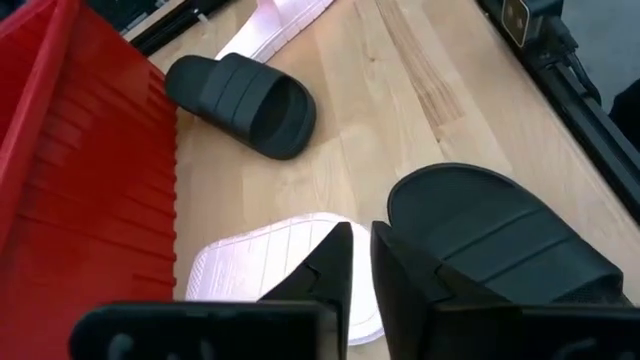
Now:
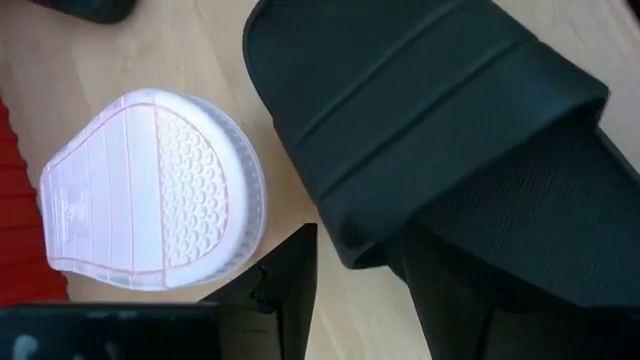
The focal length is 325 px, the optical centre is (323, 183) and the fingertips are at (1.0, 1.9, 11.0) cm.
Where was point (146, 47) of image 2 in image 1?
[301, 179]
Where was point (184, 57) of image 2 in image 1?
[329, 192]
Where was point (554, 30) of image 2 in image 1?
[589, 231]
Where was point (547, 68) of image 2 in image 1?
[583, 255]
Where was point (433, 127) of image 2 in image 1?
[517, 275]
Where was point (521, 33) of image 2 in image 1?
[570, 233]
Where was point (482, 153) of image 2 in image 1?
[547, 294]
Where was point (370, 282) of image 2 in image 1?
out of view
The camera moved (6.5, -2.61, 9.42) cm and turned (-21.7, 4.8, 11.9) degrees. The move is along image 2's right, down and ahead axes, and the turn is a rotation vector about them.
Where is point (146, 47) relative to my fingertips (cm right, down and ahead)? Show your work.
Match in image 1: (301, 179)
Lens distortion: small
Corrected for the turn = (301, 179) rotated by (21.7, -4.8, -11.9) degrees = (256, 58)
Shift in x = 256 - 146 = 110 px
Pixels from centre = 256 - 323 = -67 px
Depth = (focal length * move right - pixels from centre * move ahead) / shift = (325 * 6.5 - (-67) * 9.42) / 110 = (2112.5 - (-631.14)) / 110 = 2743.64 / 110 = 24.9 cm
Right of the camera ~ -13.7 cm
Down from the camera ~ -10.5 cm
Offset = (right, down, depth) - fingertips = (-13.7, -10.5, 24.9) - (1.0, 1.9, 11.0) = (-14.7, -12.4, 13.9) cm
Between the fingers? no
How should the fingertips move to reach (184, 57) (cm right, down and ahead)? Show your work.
Match in image 1: (329, 192)
Lens distortion: small
Corrected for the turn = (329, 192) rotated by (21.7, -4.8, -11.9) degrees = (289, 66)
Shift in x = 289 - 184 = 105 px
Pixels from centre = 289 - 323 = -34 px
Depth = (focal length * move right - pixels from centre * move ahead) / shift = (325 * 6.5 - (-34) * 9.42) / 105 = (2112.5 - (-320.28)) / 105 = 2432.78 / 105 = 23.2 cm
Right of the camera = (x - centre x) * depth / focal length = (184 - 323) * 23.2 / 325 = -9.9 cm
Down from the camera = (y - centre y) * depth / focal length = (57 - 183) * 23.2 / 325 = -9.0 cm
Offset = (right, down, depth) - fingertips = (-9.9, -9.0, 23.2) - (1.0, 1.9, 11.0) = (-10.9, -10.9, 12.2) cm
Between the fingers? no
